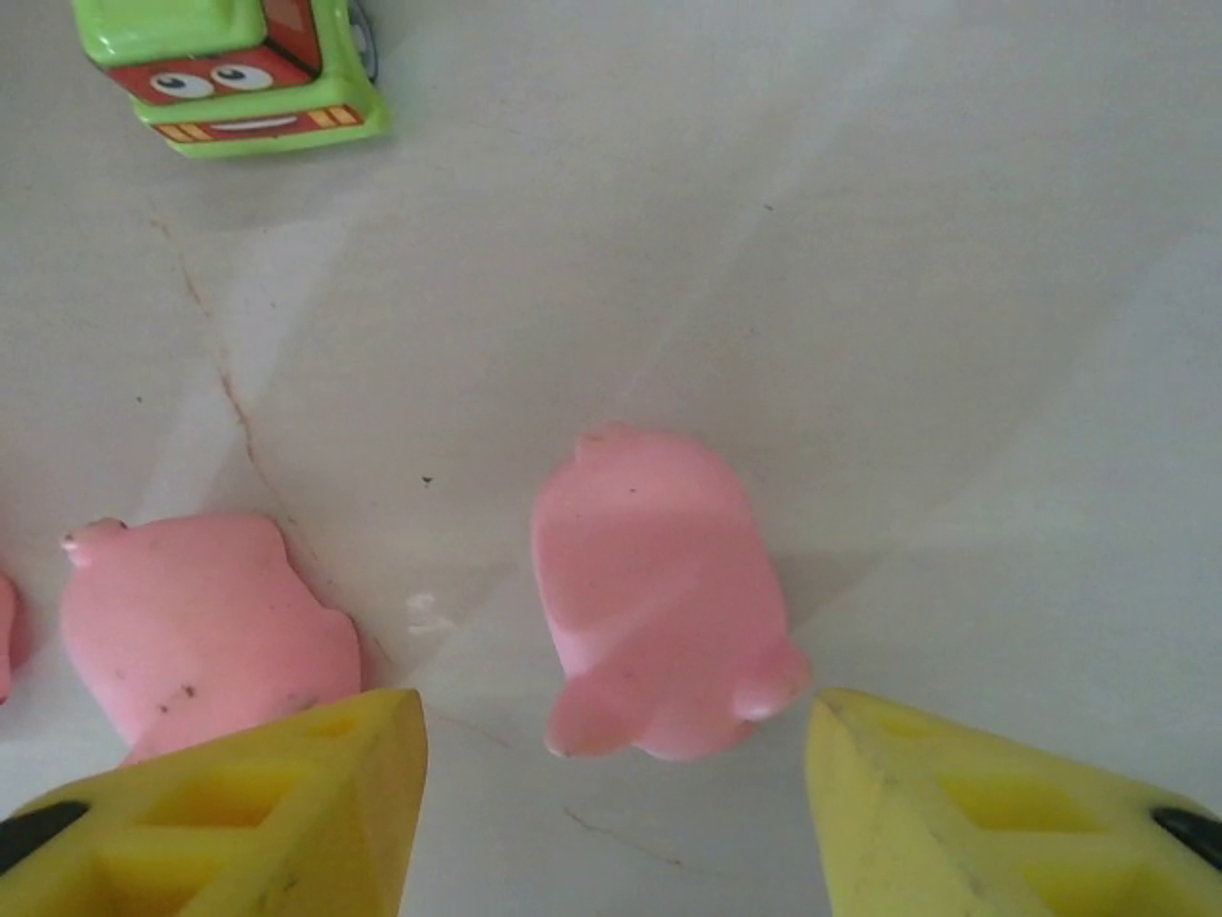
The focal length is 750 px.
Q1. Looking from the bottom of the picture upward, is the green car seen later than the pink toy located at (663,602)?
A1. yes

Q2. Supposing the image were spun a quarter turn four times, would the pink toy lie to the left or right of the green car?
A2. right

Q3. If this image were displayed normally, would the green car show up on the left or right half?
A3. left

